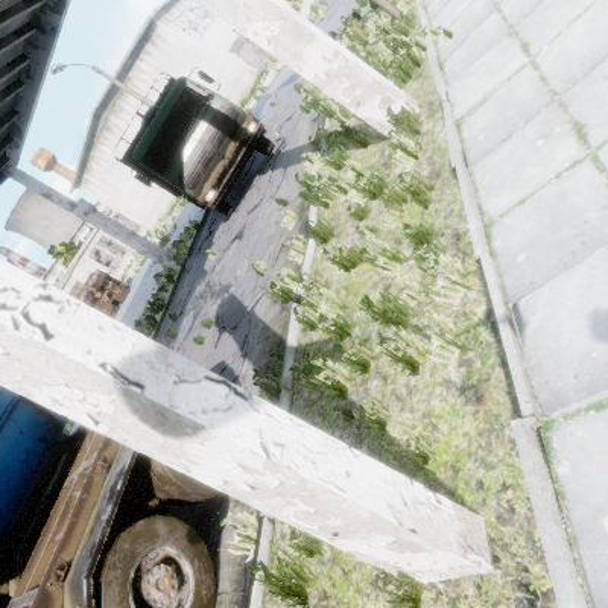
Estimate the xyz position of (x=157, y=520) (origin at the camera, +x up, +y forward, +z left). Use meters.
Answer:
(-2.31, 5.40, 1.63)

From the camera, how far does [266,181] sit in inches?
531

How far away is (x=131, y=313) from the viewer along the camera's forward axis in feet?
84.9

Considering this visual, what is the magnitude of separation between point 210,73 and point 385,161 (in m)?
27.2

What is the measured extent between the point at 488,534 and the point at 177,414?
2125mm

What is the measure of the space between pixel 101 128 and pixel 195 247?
70.6 ft

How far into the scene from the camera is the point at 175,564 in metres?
5.47

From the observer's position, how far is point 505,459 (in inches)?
138

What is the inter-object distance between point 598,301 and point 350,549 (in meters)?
2.21

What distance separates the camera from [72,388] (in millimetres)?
2383

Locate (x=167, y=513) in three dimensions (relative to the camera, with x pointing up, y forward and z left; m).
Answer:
(-3.17, 7.70, 2.15)

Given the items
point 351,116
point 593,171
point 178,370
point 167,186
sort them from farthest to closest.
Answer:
1. point 167,186
2. point 351,116
3. point 593,171
4. point 178,370

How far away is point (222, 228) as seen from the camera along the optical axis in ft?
51.1

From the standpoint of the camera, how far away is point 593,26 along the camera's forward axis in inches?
191

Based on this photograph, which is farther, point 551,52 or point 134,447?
point 551,52

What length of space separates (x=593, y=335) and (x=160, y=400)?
2668mm

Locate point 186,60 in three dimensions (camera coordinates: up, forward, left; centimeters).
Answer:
(1605, 2944, 776)

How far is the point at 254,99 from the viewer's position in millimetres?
28693

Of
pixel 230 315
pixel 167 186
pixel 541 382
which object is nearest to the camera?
pixel 541 382

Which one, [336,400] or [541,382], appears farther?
[336,400]

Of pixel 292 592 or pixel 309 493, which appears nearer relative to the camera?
pixel 309 493

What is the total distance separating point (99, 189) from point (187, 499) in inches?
1480

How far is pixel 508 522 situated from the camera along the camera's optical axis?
330 cm
